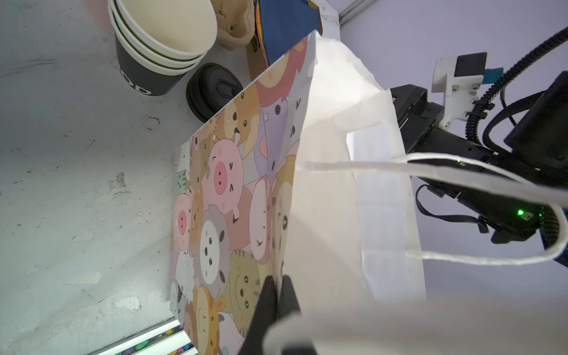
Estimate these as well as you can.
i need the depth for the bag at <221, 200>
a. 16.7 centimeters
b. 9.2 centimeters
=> a
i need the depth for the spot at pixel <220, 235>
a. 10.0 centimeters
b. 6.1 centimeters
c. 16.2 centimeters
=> c
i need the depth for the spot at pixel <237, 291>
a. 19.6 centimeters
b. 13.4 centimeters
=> b
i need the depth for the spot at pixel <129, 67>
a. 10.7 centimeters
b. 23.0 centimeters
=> b
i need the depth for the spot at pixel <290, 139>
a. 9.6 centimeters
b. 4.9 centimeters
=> a
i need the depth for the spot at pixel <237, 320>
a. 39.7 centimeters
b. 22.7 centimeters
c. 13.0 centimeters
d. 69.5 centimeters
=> c
